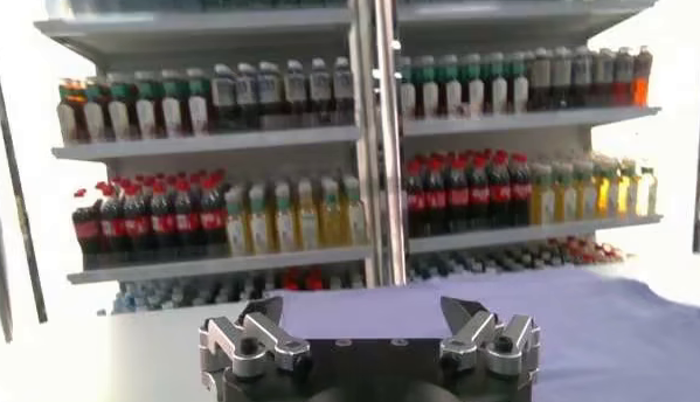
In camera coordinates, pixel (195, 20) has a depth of 66.6 cm.
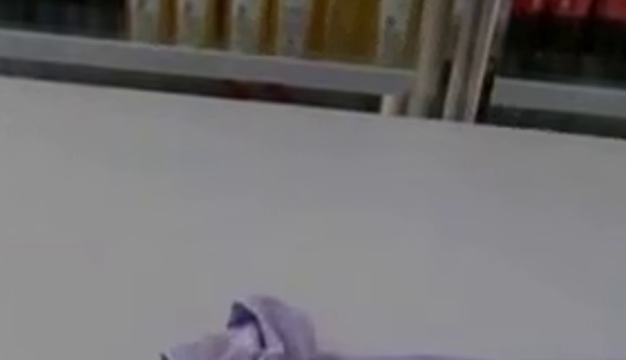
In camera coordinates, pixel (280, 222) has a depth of 39.5 cm.
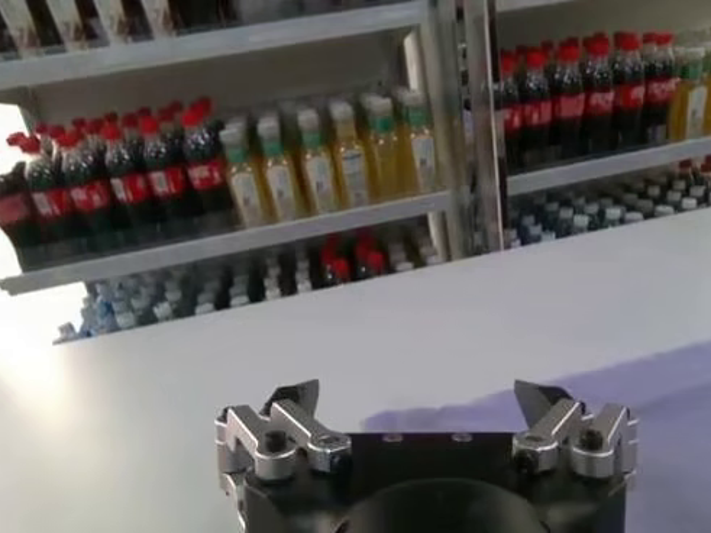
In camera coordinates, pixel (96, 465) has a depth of 29.4 cm.
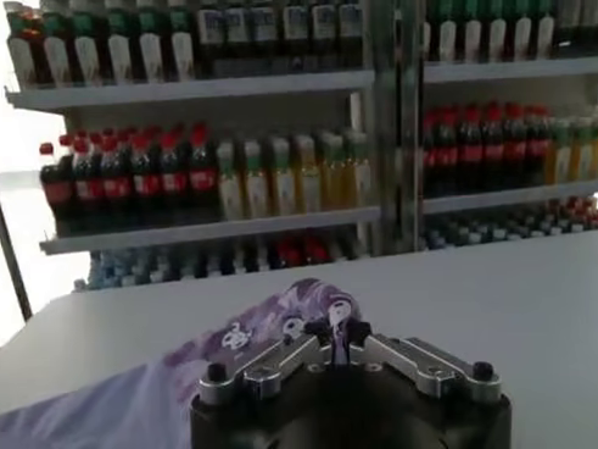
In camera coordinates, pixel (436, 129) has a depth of 111.9 cm.
